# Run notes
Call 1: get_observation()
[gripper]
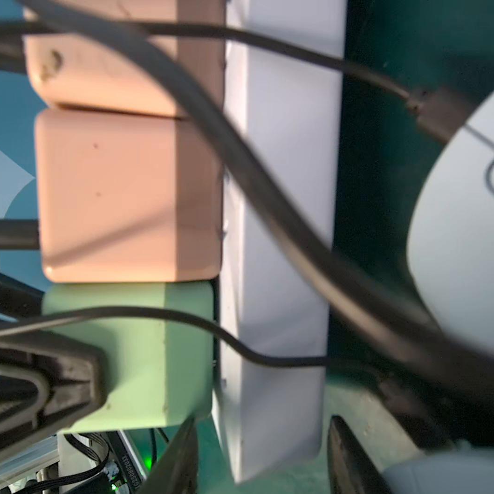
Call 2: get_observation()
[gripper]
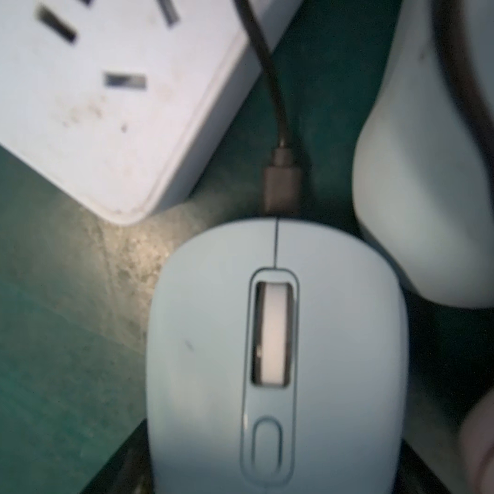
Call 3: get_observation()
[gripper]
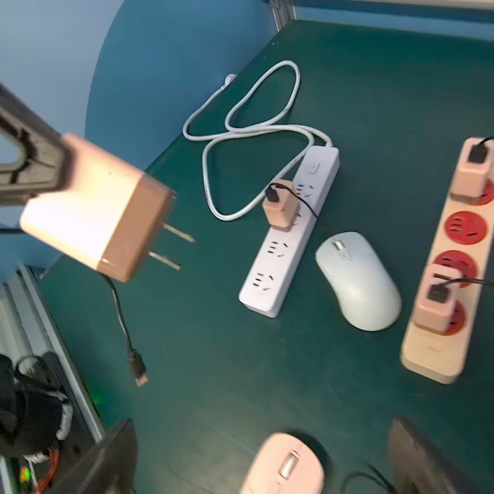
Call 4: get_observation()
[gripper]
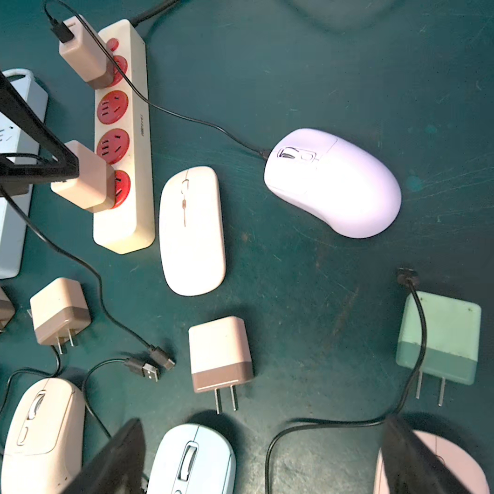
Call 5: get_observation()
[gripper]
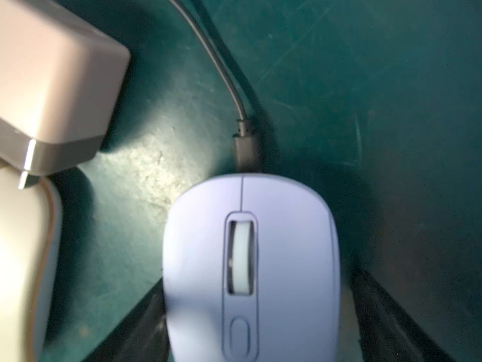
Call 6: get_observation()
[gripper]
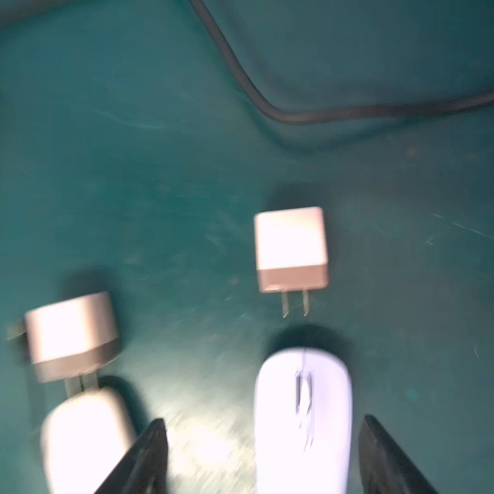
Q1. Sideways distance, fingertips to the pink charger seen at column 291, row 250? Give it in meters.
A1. right by 0.021

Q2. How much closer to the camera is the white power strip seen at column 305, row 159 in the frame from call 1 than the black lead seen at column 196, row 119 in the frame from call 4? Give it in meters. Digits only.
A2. 0.258

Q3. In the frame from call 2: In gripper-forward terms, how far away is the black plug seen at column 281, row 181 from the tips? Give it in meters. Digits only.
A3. 0.014

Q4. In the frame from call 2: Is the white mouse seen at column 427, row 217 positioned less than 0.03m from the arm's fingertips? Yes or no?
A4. no

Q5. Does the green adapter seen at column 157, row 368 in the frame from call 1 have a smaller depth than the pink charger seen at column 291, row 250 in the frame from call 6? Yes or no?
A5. yes

